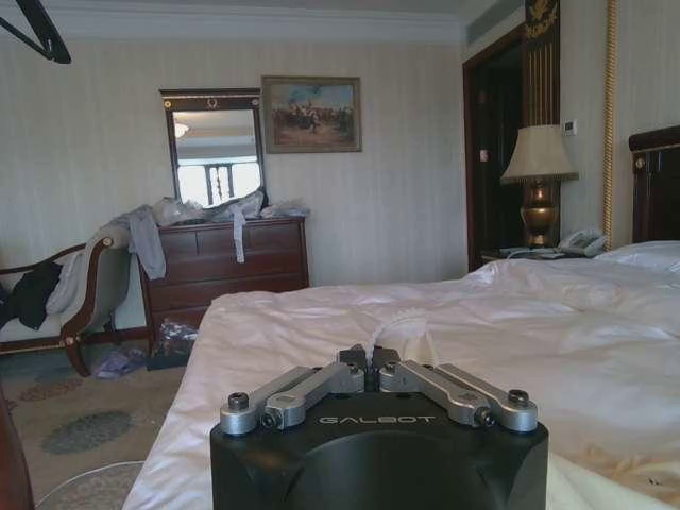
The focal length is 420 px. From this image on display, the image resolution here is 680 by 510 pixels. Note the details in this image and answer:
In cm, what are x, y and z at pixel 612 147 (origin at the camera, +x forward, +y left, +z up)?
(226.5, -147.3, 62.0)

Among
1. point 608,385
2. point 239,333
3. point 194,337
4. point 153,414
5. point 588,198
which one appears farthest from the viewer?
point 194,337

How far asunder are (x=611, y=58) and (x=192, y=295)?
9.503 feet

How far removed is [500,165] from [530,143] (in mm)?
1229

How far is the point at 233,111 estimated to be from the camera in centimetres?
326.7

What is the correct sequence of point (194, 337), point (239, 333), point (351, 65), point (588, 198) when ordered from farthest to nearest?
1. point (351, 65)
2. point (194, 337)
3. point (588, 198)
4. point (239, 333)

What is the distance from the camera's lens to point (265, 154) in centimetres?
339.2

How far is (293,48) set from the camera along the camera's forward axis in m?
3.358

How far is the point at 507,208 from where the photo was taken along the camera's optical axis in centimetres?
364.6

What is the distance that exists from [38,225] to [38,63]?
3.812 feet

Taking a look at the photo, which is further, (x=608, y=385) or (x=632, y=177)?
(x=632, y=177)

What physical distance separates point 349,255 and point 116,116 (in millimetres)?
2108

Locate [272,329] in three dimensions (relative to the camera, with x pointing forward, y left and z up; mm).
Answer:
(1131, 189, -187)

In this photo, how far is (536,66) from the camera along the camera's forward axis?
2.751 m

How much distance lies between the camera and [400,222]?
12.223ft

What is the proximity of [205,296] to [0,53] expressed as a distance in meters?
2.226

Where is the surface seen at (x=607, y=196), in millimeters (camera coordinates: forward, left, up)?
(2318, -1476, 361)

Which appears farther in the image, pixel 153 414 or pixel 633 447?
pixel 153 414

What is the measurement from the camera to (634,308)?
1.027m

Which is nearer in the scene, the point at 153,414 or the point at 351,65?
the point at 153,414

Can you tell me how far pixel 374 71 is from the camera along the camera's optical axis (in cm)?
353.0

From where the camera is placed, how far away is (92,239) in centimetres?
253.1

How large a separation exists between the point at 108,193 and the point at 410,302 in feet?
9.005
